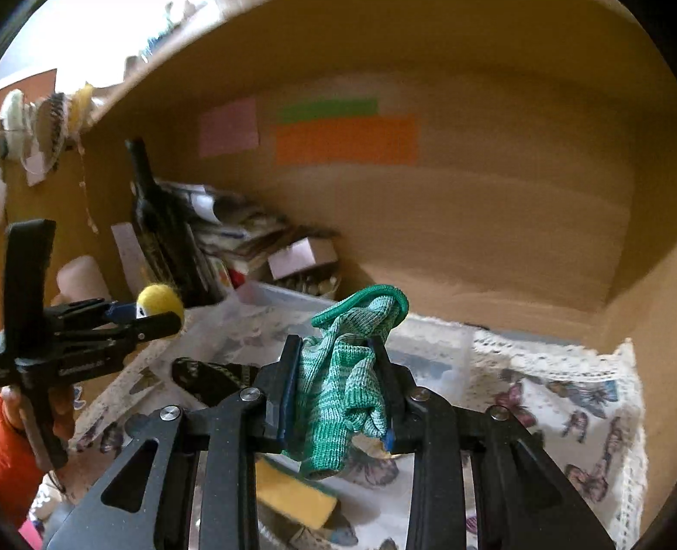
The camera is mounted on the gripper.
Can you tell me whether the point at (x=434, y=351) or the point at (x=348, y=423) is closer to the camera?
The point at (x=348, y=423).
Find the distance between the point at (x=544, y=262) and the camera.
About 27.0 centimetres.
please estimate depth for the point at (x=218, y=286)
About 37.4 centimetres.
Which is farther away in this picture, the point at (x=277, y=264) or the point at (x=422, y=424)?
The point at (x=277, y=264).
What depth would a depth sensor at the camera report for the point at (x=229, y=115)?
About 35.8 centimetres.
